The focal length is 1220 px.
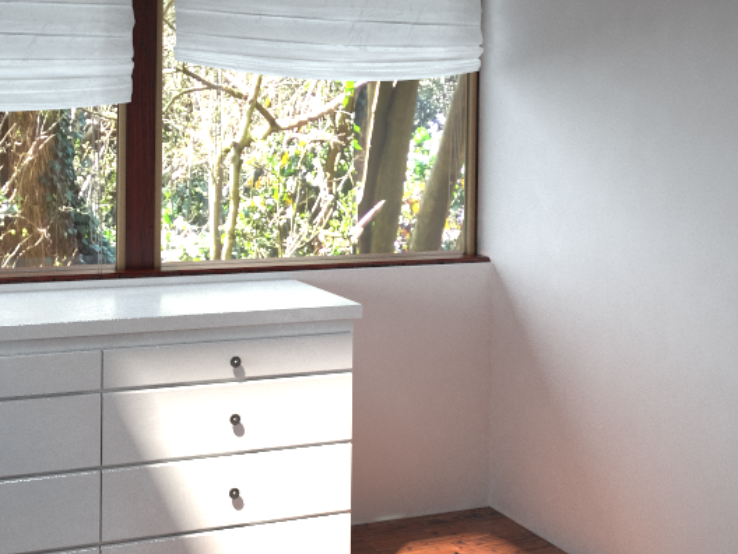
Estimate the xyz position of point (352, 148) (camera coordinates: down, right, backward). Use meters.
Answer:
(-0.46, -0.06, -4.38)

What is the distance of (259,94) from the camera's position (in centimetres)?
421

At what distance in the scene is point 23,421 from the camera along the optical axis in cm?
331

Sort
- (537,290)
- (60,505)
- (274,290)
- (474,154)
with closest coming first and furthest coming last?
(60,505)
(274,290)
(537,290)
(474,154)

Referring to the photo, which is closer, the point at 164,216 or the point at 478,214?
the point at 164,216

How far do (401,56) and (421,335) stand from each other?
1.00 m

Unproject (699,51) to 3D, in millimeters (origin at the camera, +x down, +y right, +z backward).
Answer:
(-639, 937, -3415)

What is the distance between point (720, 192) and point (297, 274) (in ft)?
4.92

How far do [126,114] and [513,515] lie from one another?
6.48 feet

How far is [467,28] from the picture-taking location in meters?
4.41

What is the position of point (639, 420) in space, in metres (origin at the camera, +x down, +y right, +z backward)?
(0.43, 0.82, -3.79)

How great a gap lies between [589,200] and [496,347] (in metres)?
0.81

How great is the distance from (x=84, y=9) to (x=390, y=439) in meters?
1.85

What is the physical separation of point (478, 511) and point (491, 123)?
1.42m

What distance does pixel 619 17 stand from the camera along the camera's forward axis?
374cm

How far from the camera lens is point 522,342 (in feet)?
14.4

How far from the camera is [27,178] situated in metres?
3.92

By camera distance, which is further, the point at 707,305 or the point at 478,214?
the point at 478,214

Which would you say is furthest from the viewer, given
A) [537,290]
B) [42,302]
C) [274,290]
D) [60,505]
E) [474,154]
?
[474,154]

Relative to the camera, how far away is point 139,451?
3455 millimetres

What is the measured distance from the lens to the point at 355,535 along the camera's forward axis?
171 inches

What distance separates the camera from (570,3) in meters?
3.98

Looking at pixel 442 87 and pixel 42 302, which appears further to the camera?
pixel 442 87
